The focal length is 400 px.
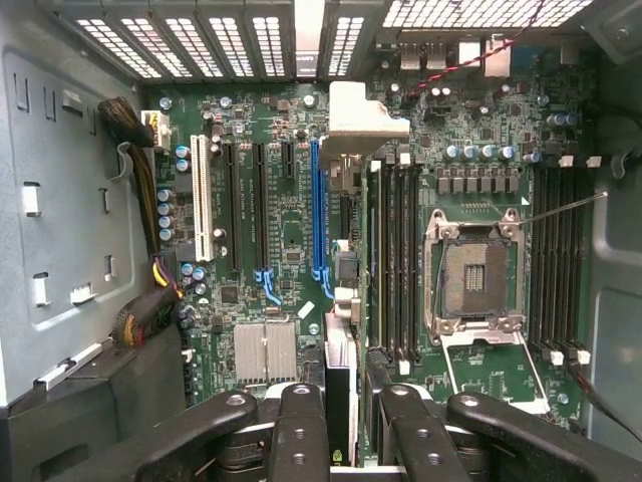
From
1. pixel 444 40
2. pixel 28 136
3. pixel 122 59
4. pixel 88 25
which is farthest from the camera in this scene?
pixel 444 40

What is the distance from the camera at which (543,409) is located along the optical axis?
25.6cm

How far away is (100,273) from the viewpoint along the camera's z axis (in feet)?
0.714

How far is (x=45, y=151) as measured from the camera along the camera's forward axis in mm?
173

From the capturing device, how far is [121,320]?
22.1 centimetres

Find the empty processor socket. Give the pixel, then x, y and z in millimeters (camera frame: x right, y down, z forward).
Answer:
(477, 271), at (118, 19, 294)

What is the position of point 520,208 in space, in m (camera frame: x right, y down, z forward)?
(0.149, -0.028, 0.292)

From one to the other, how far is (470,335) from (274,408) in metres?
0.221

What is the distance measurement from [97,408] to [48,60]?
0.156 meters

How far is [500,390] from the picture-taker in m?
0.306

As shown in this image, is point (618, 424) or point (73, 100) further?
point (618, 424)

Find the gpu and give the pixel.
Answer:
(341, 402)

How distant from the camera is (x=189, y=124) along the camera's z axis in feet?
0.908

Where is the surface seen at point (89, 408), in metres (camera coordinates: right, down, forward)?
(-0.099, 0.070, 0.168)

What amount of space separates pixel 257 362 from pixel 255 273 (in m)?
0.065

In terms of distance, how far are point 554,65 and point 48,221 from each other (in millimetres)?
319

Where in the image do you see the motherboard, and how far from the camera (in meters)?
(300, 250), 0.288 meters

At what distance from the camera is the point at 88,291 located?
204 millimetres

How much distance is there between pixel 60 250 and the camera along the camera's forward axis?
0.596 feet

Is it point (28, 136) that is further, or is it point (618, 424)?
point (618, 424)
